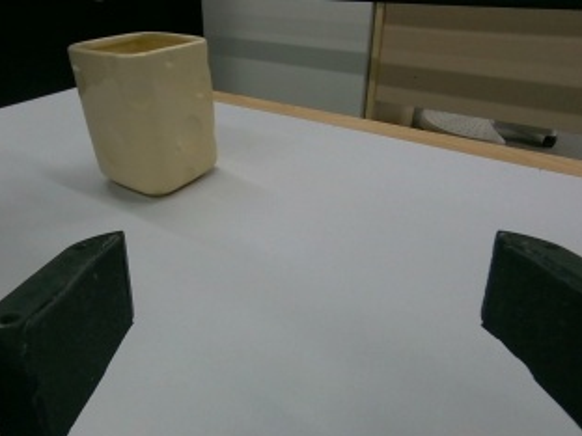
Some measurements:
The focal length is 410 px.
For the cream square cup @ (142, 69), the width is 3.8 in.
